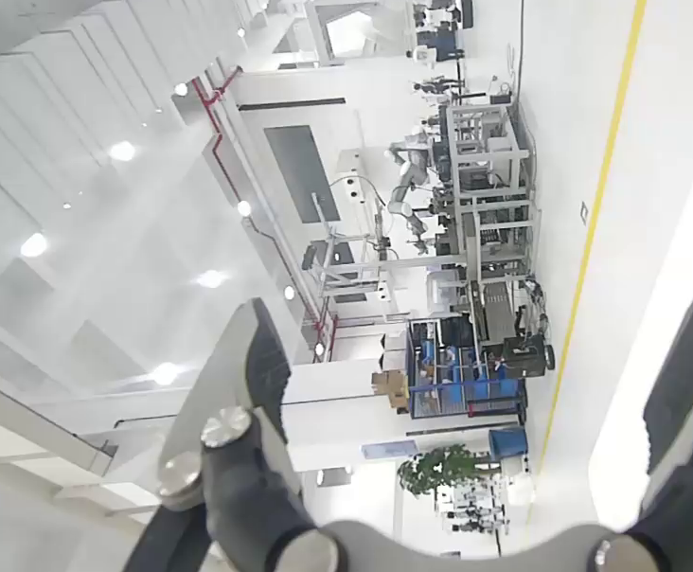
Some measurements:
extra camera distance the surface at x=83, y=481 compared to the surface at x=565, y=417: 1.96 metres
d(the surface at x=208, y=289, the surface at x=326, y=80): 3.28 metres
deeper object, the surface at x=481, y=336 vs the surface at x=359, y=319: the surface at x=359, y=319
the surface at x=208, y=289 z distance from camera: 6.30 metres
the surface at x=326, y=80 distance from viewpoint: 6.15 metres
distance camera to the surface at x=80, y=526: 5.52 metres
